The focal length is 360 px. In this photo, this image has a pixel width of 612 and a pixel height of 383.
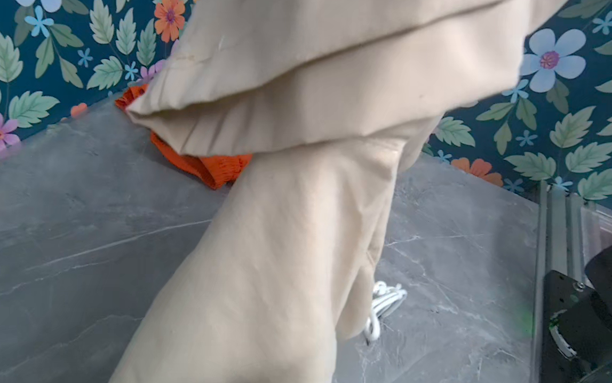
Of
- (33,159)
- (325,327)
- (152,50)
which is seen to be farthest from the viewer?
(152,50)

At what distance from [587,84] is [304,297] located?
65.9cm

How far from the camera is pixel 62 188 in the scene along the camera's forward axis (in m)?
0.45

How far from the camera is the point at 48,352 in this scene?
0.31m

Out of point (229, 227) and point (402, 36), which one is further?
point (229, 227)

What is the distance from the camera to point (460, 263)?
0.51 meters

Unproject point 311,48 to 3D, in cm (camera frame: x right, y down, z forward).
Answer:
(0.1, -4.1, 11.6)

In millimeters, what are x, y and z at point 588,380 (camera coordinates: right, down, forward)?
(297, 189, 398)

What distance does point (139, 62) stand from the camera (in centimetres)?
67.8

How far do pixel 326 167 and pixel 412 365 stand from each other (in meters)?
0.34

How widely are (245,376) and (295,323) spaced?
1.04 inches

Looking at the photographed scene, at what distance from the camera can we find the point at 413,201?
0.58m

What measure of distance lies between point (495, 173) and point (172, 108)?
0.72m

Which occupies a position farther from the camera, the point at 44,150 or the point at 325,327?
the point at 44,150

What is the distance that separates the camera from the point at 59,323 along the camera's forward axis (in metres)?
0.33

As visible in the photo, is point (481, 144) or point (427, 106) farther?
point (481, 144)

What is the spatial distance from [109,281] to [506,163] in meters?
0.69

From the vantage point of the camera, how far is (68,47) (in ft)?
1.77

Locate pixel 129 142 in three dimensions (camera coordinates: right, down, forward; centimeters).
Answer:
(-27.7, -7.0, 53.9)

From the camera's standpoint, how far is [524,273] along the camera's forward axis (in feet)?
1.73

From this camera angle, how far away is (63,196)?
17.27 inches

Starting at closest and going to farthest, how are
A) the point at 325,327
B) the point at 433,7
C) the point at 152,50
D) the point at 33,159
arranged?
the point at 433,7 → the point at 325,327 → the point at 33,159 → the point at 152,50

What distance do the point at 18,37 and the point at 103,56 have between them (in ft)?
0.46
